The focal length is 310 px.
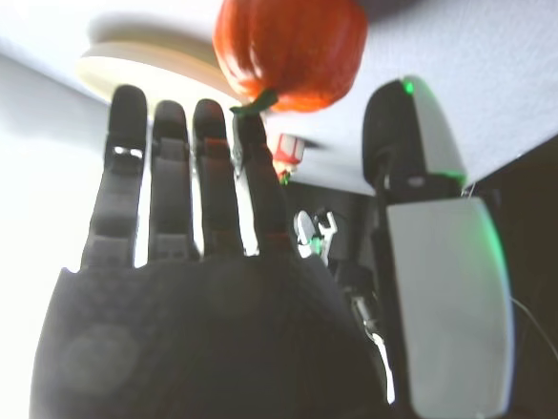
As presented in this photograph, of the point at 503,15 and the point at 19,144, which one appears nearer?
the point at 503,15

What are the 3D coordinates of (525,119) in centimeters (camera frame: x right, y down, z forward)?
(18.3, -6.7, 22.2)

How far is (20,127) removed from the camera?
1.207ft

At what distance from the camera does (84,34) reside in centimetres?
25.0

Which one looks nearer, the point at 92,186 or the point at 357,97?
the point at 357,97

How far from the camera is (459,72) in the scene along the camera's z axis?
7.45 inches

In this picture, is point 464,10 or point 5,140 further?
point 5,140

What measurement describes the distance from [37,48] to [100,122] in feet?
0.510

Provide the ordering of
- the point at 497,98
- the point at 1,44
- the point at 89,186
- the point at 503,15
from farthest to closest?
the point at 89,186, the point at 1,44, the point at 497,98, the point at 503,15

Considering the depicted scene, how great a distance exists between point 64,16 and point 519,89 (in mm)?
331

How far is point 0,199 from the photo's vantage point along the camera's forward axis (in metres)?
0.362

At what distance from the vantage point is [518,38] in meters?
0.150

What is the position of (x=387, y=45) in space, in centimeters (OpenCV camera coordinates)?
(6.5, -9.8, 18.2)

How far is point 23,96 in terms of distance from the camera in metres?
0.365

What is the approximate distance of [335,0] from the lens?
130 mm

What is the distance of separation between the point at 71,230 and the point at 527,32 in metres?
0.539

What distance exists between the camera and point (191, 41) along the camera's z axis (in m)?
0.226

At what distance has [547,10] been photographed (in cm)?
13.0

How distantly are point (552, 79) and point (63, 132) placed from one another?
0.519 metres

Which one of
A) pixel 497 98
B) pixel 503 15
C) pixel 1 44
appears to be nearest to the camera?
pixel 503 15

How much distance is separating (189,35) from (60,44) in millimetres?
156

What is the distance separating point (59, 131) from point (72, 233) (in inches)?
5.88

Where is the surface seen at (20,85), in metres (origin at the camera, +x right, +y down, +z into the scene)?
(-0.322, -0.155, 0.360)
